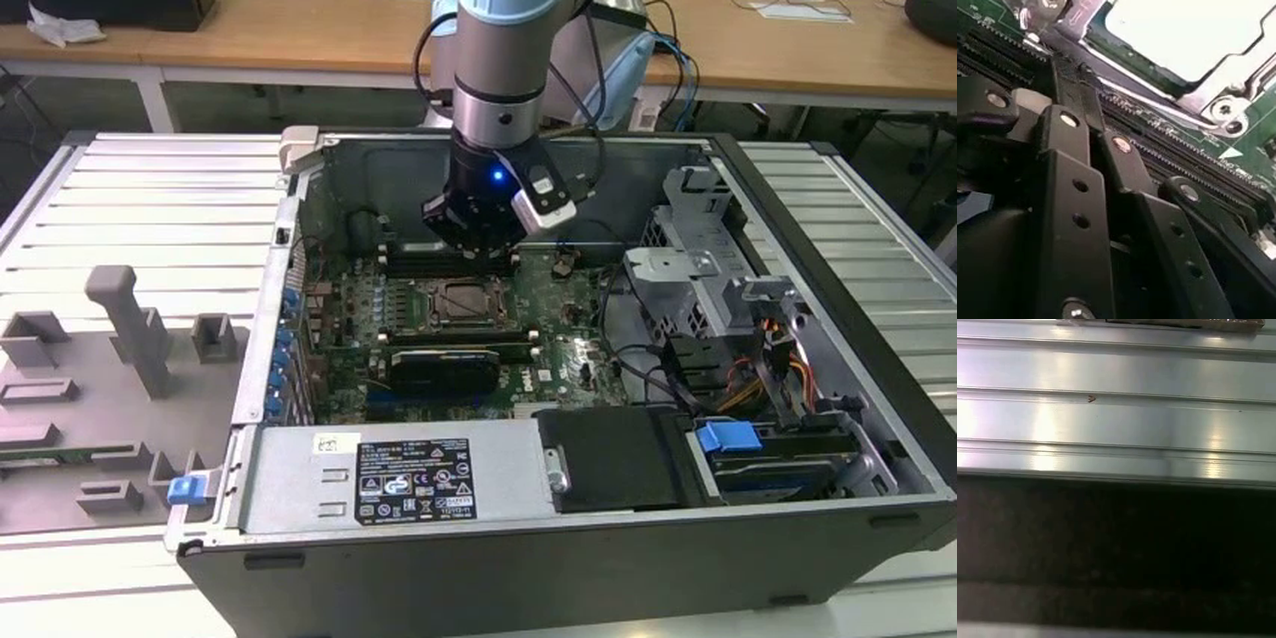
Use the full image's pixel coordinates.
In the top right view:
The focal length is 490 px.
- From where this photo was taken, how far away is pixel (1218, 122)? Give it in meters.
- 0.173 meters
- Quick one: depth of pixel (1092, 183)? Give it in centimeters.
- 9.7 centimeters
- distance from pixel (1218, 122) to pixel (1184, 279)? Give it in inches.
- 3.8 inches
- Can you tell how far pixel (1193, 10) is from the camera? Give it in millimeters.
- 143 millimeters
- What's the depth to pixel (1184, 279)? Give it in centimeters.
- 8.5 centimeters
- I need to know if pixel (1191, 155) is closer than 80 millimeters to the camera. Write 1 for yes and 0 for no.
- 0
